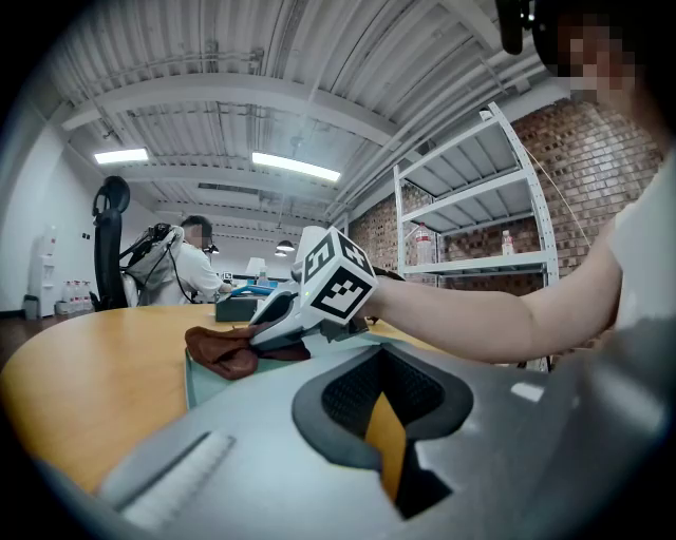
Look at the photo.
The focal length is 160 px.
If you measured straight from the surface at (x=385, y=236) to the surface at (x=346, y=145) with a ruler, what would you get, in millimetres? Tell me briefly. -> Close to 1658 mm.
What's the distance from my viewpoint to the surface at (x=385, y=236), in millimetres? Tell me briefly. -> Looks like 2660 mm.
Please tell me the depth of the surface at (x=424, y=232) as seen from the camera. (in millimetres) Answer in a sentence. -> That's 1114 mm.
